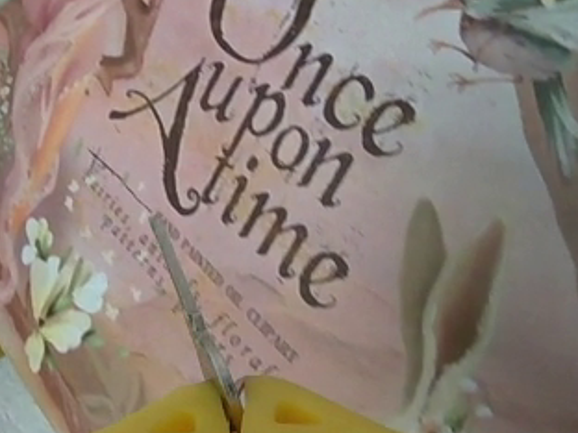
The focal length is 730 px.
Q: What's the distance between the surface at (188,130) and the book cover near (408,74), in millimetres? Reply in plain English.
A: My estimate is 51 mm.
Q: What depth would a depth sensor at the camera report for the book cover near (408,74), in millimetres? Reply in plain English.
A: I'd estimate 121 mm.
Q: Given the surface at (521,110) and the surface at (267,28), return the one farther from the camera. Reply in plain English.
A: It would be the surface at (267,28).
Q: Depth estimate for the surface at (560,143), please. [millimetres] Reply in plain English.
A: Close to 106 mm.
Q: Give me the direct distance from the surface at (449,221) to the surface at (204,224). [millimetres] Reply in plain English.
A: It's about 51 mm.
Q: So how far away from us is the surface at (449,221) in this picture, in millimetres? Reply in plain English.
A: 116 mm, roughly.
